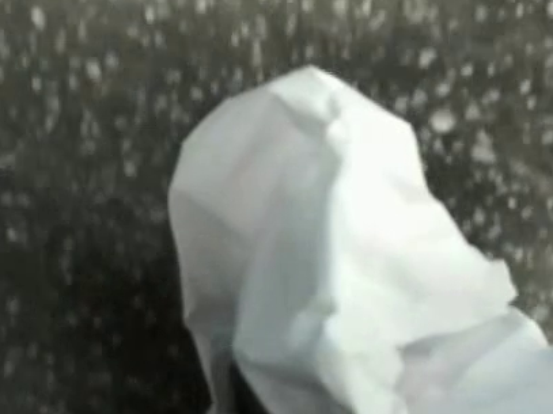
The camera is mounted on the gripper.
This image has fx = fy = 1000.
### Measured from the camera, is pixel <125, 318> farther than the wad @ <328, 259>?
Yep.

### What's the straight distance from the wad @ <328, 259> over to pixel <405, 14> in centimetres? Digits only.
5.2

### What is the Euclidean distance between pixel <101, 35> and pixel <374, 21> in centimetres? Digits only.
4.5

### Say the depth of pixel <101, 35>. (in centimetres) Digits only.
16.7

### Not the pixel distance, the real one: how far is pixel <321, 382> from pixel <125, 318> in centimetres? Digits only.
5.6

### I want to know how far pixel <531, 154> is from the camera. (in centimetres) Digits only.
17.5

